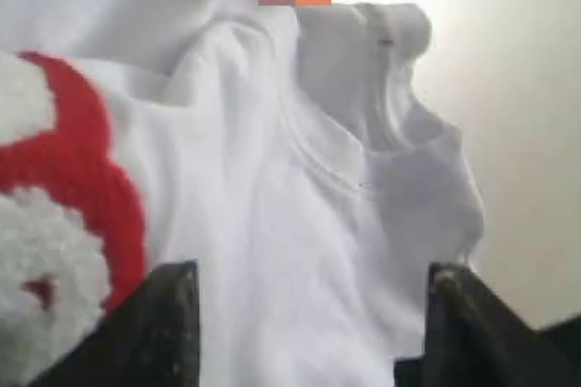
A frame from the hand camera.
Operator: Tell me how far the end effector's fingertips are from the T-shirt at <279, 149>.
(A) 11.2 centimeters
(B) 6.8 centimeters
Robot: A
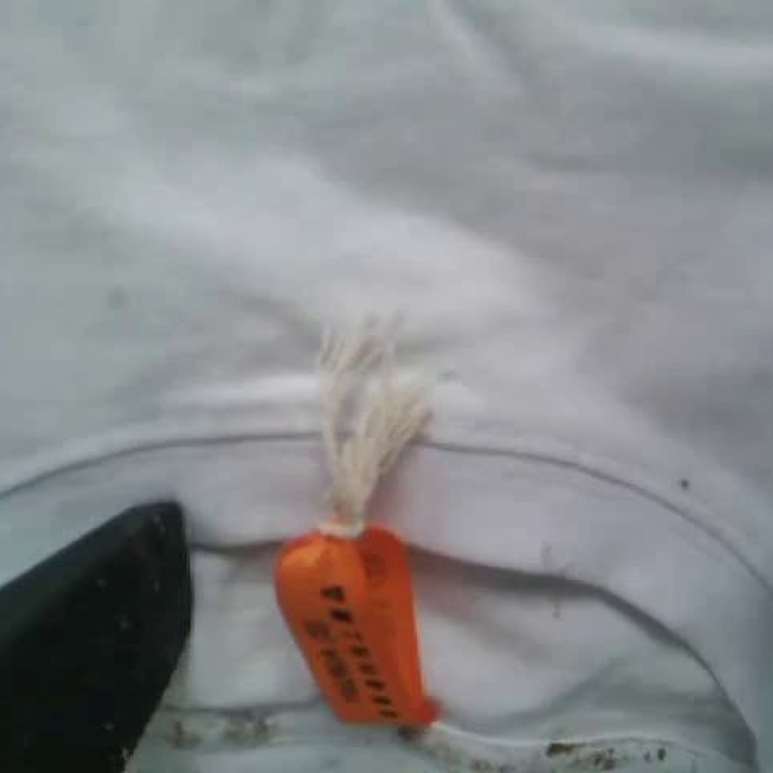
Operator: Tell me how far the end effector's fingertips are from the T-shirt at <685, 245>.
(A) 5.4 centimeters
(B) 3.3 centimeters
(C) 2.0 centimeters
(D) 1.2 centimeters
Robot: A
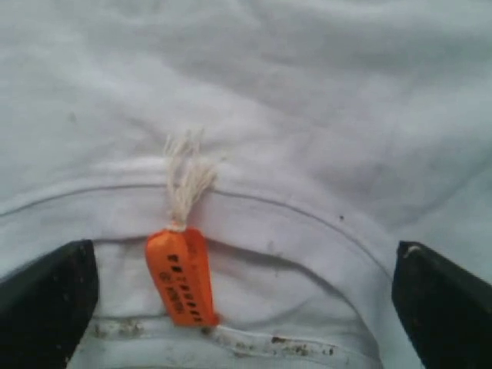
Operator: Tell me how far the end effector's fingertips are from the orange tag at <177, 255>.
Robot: 2.4 centimeters.
